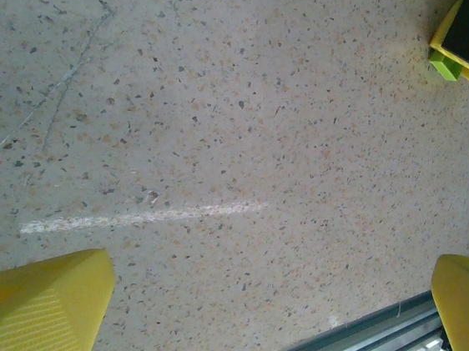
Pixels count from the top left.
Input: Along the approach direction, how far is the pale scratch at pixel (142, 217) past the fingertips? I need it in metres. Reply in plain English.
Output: The approach depth from the fingertips to the pale scratch at pixel (142, 217) is about 0.066 metres.
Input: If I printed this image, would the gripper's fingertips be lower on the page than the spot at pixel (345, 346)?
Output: No.
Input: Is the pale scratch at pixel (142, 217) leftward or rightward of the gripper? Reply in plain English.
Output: The side of the gripper that the pale scratch at pixel (142, 217) is on is the left.
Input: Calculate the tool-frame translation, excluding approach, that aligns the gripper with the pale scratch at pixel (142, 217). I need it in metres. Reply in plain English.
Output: Aligning the claw with the pale scratch at pixel (142, 217) in the gripper frame takes 0.068 metres to the left and 0.035 metres down.
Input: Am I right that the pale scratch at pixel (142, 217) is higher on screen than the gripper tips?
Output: Yes.
